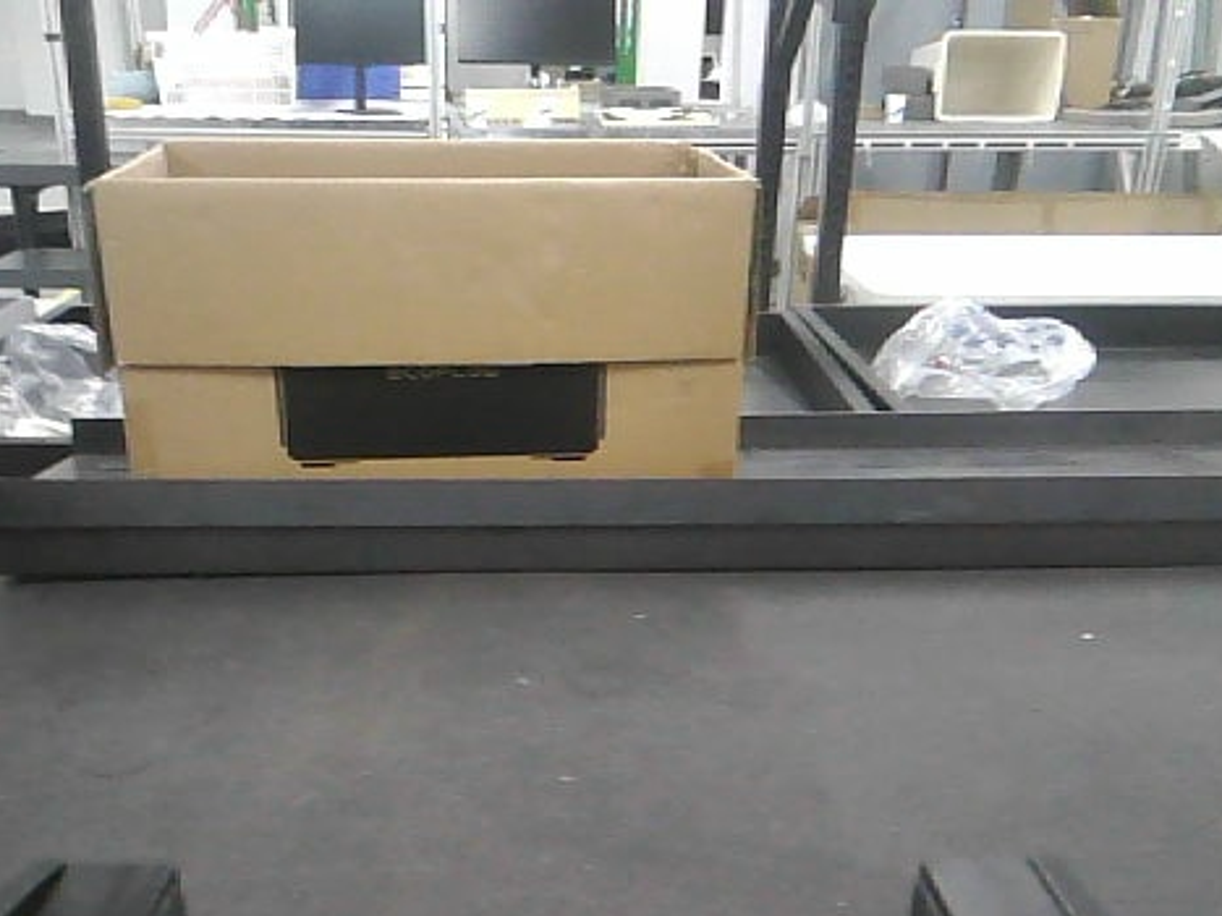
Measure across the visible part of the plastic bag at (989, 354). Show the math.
Physical size ~ 25.4 cm
Edge pixels: (888, 341), (1092, 369)
Size in pixels = sqrt((1092 - 888)**2 + (369 - 341)**2) = 206 px
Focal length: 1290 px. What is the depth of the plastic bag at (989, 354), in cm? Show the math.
Depth = focal length * physical size / size in pixels = 1290 * 25.4 / 206 = 159.1 cm
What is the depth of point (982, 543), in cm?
97.0
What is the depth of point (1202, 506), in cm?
96.4
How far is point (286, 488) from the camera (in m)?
0.923
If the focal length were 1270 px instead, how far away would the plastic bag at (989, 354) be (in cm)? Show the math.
Depth = focal length * physical size / size in pixels = 1270 * 25.4 / 206 = 156.6 cm
